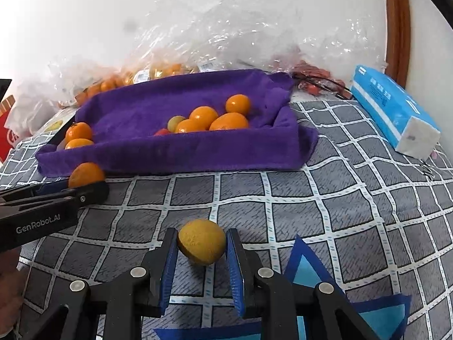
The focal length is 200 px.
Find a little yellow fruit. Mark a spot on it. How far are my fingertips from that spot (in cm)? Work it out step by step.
Where the fingertips would meet: pixel (203, 239), depth ≈ 12.9 cm
Little yellow fruit: pixel (200, 240), depth ≈ 10.4 cm
Ahead = object depth - fingertip depth = 10.4 - 12.9 = -2.5 cm
Right of the fingertips ≈ -0.2 cm
Down from the fingertips ≈ -0.7 cm
Total distance = √(ahead² + right² + down²) = √((-2.5)² + (-0.2)² + (-0.7)²) = 2.6 cm
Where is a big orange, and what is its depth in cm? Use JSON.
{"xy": [230, 121], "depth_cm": 18.6}
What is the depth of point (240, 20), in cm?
26.8
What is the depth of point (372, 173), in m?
0.144
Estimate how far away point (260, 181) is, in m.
0.169
